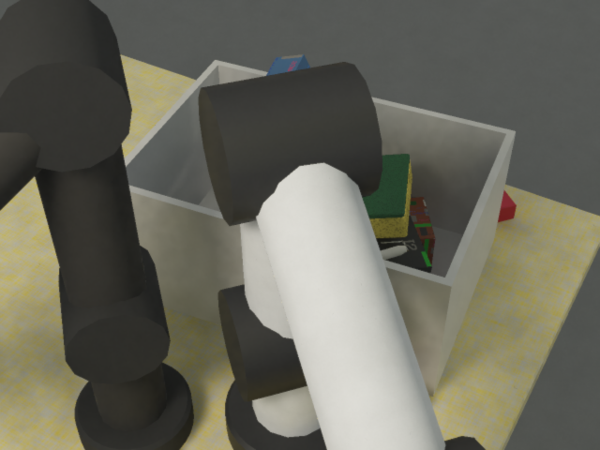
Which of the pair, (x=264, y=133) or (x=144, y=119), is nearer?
(x=264, y=133)

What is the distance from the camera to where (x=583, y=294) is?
2127 millimetres

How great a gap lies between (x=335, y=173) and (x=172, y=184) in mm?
472

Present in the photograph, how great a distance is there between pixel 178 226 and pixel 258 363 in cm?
22.6

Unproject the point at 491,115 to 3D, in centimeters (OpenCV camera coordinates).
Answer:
(57.7, -32.9, 266.3)

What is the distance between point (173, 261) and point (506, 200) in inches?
17.27

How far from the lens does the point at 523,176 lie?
245.3 centimetres

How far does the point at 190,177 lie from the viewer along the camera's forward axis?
1113mm

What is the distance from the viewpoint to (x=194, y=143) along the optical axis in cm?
109.7

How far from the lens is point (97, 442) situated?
0.86 m

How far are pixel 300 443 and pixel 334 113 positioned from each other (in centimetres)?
36.9

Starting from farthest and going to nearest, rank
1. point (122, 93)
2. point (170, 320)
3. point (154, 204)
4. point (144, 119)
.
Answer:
1. point (144, 119)
2. point (170, 320)
3. point (154, 204)
4. point (122, 93)

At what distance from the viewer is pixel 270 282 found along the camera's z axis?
2.363 ft

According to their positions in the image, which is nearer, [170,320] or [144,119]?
[170,320]

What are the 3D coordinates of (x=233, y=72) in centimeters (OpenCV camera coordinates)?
(-8.2, -18.9, 109.6)

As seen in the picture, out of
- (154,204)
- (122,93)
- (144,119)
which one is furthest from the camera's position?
(144,119)

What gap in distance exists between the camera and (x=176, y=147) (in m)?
1.05

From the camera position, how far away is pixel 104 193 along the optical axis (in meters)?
0.67

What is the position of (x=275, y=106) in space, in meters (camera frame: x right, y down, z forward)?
(-0.017, -0.083, 0.623)

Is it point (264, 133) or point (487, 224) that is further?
point (487, 224)

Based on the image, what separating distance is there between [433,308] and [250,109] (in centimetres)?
32.5

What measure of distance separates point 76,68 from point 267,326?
289mm

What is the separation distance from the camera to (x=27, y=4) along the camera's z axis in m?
0.62
